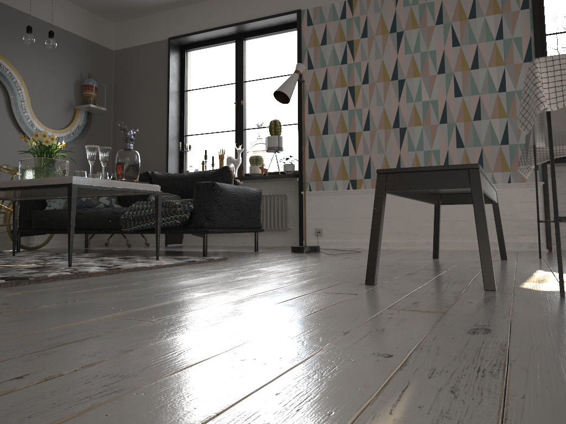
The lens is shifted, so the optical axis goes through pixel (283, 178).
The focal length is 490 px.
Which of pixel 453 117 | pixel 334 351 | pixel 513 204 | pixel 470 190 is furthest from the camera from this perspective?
pixel 453 117

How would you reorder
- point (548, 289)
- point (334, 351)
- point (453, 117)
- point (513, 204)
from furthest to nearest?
point (453, 117) → point (513, 204) → point (548, 289) → point (334, 351)

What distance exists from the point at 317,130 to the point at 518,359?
4.47m

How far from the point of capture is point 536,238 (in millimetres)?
4236

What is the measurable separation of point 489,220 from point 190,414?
430 centimetres

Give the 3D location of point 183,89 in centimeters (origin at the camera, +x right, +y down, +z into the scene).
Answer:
(-128, -115, 630)

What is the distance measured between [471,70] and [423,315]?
12.7ft

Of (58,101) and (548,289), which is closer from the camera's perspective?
(548,289)

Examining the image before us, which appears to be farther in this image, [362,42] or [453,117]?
[362,42]

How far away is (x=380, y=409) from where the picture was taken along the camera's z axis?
2.01 feet

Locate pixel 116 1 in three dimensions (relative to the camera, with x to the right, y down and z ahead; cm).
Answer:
(-204, -218, 601)

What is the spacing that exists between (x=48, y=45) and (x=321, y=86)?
2.77 meters

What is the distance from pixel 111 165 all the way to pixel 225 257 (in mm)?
3695

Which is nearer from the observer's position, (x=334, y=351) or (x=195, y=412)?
(x=195, y=412)

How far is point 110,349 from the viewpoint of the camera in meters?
0.93

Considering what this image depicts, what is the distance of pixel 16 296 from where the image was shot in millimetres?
1649

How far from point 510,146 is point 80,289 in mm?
3859

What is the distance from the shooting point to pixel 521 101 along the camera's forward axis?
5.40ft

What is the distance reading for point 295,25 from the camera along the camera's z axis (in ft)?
18.6

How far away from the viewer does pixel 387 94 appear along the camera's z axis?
4.93 m

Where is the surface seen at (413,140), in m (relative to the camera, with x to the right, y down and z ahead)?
(1.28, -0.37, 4.78)

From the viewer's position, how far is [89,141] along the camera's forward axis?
6.18 meters

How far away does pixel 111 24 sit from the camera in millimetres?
6615
